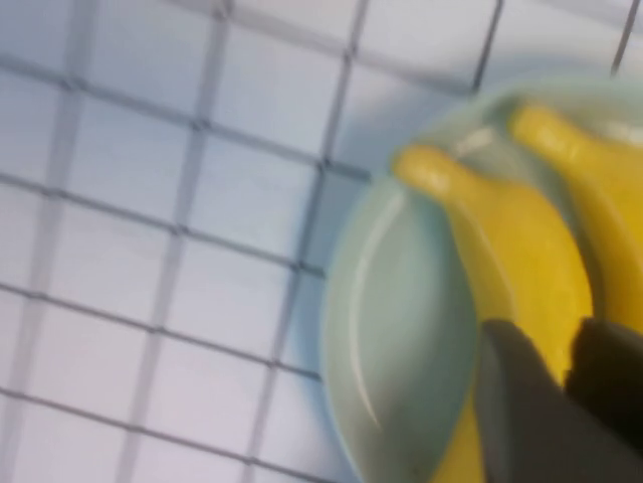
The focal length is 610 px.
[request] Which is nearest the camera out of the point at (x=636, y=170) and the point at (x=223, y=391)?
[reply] The point at (x=636, y=170).
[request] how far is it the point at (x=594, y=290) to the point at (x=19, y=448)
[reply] 25.3 cm.
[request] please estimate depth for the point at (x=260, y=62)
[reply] 25.6 cm.
